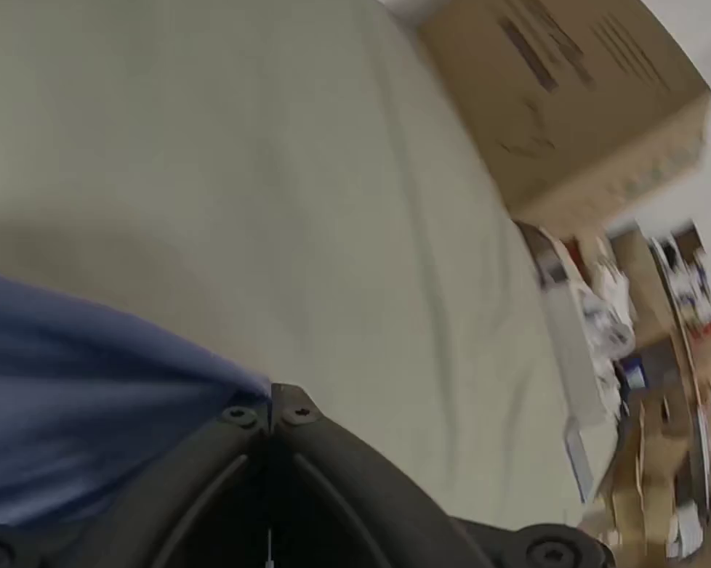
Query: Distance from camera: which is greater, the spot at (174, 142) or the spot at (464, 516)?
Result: spot at (464, 516)
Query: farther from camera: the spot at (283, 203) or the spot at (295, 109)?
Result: spot at (295, 109)
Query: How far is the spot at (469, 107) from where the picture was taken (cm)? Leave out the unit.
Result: 86.0
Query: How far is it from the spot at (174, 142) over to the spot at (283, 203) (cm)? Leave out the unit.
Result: 10.3
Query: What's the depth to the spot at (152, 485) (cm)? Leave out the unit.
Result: 6.7
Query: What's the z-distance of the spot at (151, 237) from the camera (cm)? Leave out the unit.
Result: 23.0
